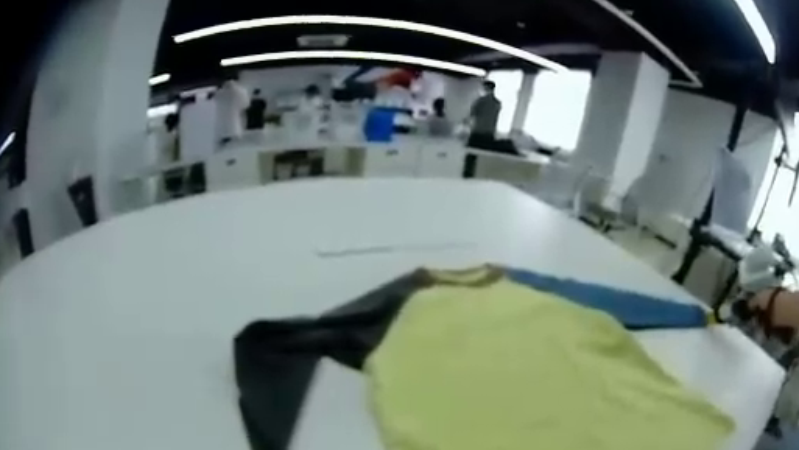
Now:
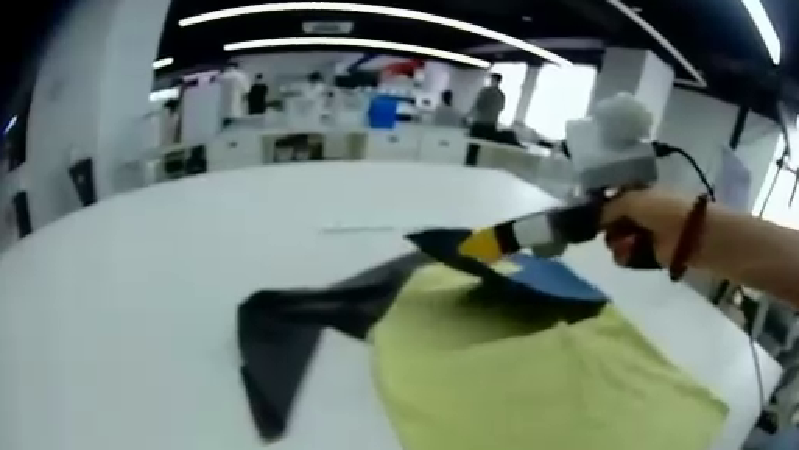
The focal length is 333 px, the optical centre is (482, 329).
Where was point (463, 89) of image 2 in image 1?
[459, 98]
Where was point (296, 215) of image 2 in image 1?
[293, 237]
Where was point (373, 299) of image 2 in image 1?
[369, 327]
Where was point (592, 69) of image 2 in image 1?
[587, 73]
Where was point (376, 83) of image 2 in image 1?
[372, 95]
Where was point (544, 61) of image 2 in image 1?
[539, 67]
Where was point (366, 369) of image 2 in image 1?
[363, 400]
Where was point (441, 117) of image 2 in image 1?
[436, 127]
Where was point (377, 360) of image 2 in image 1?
[374, 390]
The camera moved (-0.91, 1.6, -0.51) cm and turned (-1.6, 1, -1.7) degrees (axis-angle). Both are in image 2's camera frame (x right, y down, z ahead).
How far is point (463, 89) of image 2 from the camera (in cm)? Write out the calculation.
In image 1: (459, 98)
Lens distortion: too large to triangulate
Estimated depth: about 502.2 cm
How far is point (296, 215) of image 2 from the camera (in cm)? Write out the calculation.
In image 1: (293, 237)
Lens distortion: too large to triangulate
Estimated depth: about 52.3 cm
